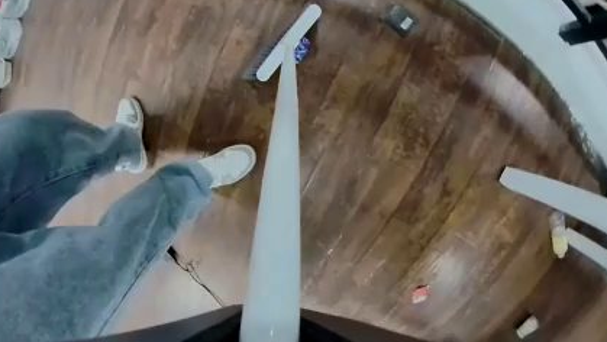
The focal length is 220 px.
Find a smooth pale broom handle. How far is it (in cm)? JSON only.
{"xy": [270, 335], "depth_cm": 7.9}
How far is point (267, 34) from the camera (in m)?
0.527
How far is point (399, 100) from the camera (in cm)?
51.5
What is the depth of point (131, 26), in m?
0.579
